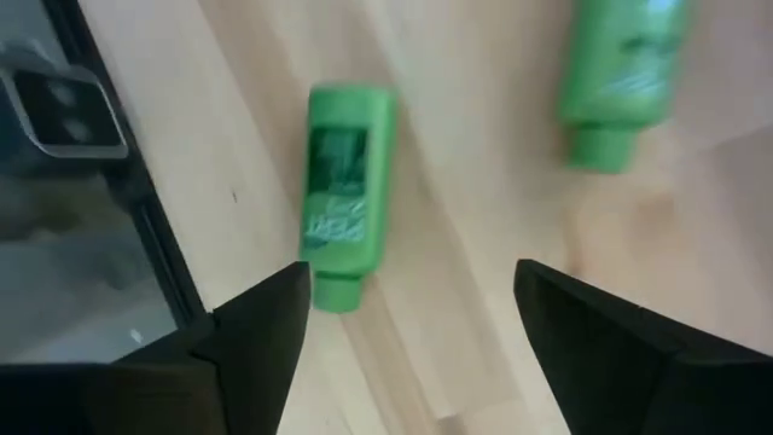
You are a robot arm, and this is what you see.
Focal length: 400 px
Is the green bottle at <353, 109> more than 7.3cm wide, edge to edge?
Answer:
No.
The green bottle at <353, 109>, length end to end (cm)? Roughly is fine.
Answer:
About 10cm.
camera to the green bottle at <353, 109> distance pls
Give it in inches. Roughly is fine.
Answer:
About 7in.
